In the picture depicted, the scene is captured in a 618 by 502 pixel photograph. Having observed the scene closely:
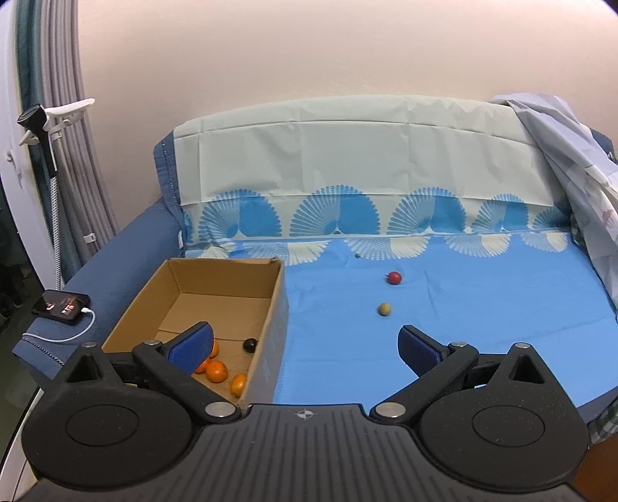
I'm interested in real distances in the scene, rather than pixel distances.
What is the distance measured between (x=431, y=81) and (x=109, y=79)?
1245 mm

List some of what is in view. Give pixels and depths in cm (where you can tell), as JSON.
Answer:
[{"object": "cardboard box", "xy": [270, 309]}, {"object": "sofa", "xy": [463, 309], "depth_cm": 58.4}]

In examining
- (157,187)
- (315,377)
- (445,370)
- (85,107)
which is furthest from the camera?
(157,187)

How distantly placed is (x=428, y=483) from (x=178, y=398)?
0.195 ft

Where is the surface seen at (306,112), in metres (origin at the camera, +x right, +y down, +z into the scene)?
(0.000, -0.422, 0.768)

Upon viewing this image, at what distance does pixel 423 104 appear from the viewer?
2.427ft

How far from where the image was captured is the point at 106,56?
0.743 m

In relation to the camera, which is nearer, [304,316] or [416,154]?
[304,316]

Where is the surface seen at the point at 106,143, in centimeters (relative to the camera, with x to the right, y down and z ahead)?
(-85.0, -48.9, 94.4)

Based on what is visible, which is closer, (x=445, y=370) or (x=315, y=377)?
(x=445, y=370)

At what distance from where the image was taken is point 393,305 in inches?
24.83

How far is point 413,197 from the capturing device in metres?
0.834

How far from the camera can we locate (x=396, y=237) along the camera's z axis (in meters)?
0.860

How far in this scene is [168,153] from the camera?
0.811 metres

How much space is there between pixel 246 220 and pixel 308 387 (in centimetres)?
56.0

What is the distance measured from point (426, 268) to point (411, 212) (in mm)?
209

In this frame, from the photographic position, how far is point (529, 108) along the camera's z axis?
68.1cm

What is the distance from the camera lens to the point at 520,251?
730mm
